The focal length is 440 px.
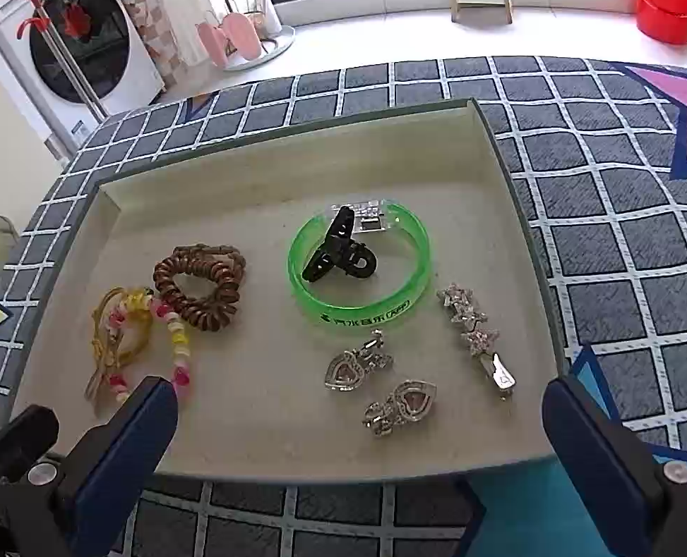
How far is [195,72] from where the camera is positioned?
174.2 cm

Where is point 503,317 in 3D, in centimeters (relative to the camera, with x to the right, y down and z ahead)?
(7.6, 1.9, 19.6)

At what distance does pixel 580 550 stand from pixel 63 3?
1.786 meters

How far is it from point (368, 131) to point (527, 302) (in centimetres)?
14.4

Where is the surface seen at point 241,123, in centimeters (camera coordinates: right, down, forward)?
(-8.8, -13.2, 34.9)

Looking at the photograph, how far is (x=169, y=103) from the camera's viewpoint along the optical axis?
1.347ft

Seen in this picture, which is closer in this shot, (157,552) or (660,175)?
(157,552)

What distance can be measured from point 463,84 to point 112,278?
302 millimetres

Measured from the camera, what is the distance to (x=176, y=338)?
0.213 meters

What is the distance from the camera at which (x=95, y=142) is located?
0.414m

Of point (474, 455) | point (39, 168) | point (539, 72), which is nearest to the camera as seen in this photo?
point (474, 455)

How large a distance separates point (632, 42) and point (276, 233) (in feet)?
5.615

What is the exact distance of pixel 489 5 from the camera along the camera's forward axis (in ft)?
4.721

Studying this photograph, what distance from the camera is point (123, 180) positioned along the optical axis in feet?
0.982

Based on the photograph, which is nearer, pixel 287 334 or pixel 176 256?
pixel 287 334

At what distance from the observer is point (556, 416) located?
9.4 centimetres

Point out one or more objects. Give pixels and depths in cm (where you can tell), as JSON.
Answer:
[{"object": "star hair clip", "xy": [473, 333], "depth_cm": 18.8}, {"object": "tray", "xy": [505, 199], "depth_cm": 20.9}, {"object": "brown coil hair tie", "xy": [201, 283]}, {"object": "green bangle", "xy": [413, 283]}]

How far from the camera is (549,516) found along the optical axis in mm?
143
